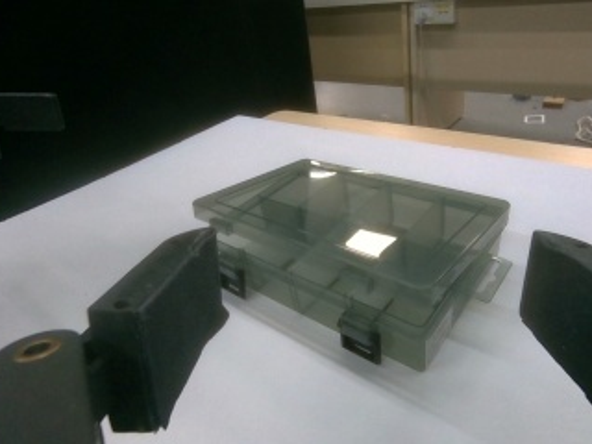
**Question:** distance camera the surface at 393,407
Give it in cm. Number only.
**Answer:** 21.3

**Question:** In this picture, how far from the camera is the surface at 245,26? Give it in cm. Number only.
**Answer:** 116.6

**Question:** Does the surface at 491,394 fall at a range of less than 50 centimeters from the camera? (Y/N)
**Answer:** Y

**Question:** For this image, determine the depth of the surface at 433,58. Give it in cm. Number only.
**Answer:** 163.1

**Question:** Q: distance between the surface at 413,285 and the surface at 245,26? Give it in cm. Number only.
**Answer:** 114.5

